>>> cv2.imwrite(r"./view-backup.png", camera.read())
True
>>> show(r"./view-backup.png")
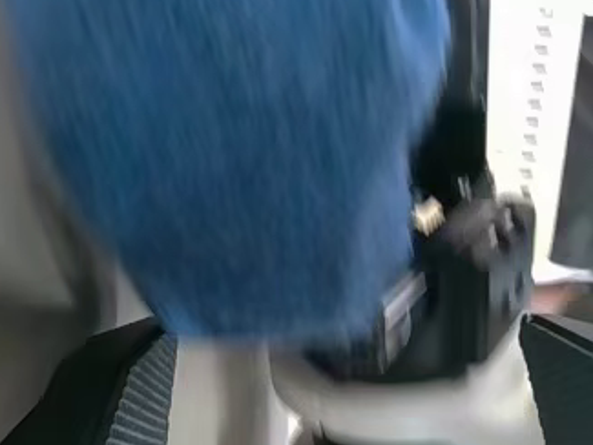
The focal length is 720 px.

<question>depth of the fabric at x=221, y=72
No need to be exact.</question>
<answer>Around 0.07 m</answer>
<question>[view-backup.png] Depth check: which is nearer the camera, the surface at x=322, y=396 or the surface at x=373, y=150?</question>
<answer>The surface at x=373, y=150</answer>
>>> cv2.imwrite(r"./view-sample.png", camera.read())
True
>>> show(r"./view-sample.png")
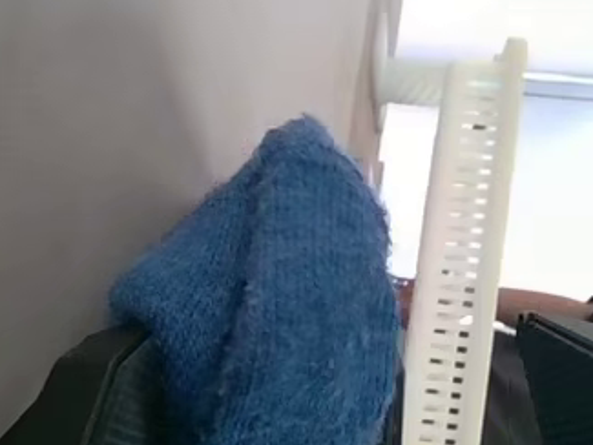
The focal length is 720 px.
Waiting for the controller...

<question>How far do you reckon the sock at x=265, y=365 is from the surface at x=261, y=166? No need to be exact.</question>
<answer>Around 0.03 m</answer>
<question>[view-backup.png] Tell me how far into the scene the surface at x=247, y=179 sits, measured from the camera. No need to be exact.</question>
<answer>Around 0.07 m</answer>
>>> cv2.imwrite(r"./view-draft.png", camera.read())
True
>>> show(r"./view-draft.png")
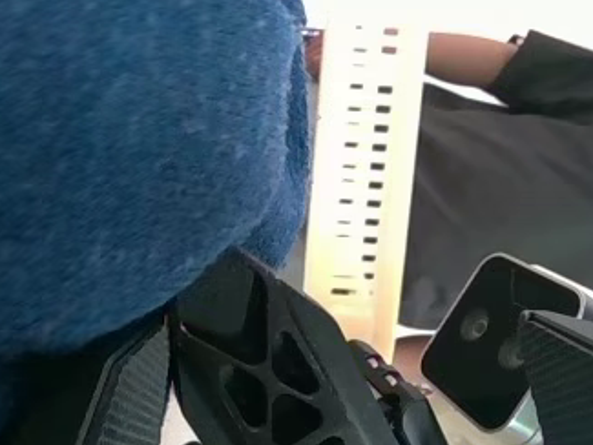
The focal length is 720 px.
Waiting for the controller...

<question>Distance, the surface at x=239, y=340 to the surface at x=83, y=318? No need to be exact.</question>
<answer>Around 0.03 m</answer>
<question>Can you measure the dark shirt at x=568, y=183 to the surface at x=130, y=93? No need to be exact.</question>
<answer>Around 0.95 m</answer>
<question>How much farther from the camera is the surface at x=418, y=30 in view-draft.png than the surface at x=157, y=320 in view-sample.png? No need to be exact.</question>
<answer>0.23 m</answer>
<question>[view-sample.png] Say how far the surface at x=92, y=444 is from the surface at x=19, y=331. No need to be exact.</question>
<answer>Around 0.02 m</answer>
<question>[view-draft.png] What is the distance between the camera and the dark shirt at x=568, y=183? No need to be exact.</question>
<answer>Around 0.95 m</answer>
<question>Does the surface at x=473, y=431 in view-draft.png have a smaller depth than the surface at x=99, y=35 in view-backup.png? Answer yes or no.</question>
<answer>No</answer>
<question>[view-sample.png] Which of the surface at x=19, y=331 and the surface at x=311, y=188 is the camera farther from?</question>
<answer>The surface at x=311, y=188</answer>
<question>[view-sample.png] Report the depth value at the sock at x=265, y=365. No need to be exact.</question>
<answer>Around 0.10 m</answer>
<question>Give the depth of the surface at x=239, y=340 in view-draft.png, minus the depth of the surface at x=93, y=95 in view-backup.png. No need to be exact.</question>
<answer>0.04 m</answer>
